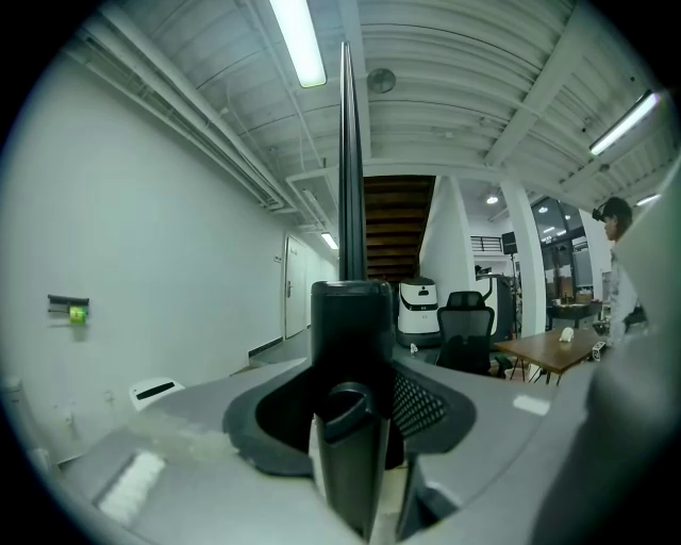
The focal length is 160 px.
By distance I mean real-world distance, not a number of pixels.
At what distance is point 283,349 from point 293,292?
1.231 meters

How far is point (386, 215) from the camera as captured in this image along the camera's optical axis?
97.93 inches

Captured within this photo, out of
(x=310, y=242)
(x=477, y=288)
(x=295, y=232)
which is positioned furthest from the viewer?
(x=310, y=242)

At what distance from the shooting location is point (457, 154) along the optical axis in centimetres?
151.3

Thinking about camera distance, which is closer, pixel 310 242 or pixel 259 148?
pixel 259 148

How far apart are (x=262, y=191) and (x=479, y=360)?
332.6 centimetres

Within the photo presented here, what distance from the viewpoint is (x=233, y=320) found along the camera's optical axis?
1744 mm

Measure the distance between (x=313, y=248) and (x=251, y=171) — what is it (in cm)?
291.2

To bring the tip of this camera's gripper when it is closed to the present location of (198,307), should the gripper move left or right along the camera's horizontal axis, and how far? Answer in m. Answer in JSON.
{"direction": "left", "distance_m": 1.465}

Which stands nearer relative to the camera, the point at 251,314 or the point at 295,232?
the point at 251,314

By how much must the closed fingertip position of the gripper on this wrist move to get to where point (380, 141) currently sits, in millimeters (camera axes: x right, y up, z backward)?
(445, 1636, -1456)

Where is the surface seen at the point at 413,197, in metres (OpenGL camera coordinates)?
(1.097, 1.181, -2.228)

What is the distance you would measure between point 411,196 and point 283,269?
2.592m

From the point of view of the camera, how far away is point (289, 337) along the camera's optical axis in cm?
299.7

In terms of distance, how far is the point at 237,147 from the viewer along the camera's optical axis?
117.5 cm

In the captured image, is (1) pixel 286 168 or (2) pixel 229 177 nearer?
(2) pixel 229 177

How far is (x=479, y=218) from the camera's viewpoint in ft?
18.571

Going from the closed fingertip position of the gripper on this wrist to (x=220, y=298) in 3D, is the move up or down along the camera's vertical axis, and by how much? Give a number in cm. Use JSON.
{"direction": "down", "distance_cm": 23.6}

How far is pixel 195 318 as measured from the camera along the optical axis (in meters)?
1.236

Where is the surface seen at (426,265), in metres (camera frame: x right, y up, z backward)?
(1.615, 0.158, -2.888)

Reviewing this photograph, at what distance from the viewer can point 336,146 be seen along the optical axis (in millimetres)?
1687

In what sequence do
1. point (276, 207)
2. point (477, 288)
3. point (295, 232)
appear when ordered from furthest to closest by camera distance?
point (295, 232), point (276, 207), point (477, 288)

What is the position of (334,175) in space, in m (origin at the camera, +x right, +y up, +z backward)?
(-0.098, 1.274, -1.880)

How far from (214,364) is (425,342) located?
105.92 inches

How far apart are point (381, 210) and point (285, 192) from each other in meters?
1.525

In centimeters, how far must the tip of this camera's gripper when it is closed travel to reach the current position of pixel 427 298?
252.2

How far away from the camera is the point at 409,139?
59.07 inches
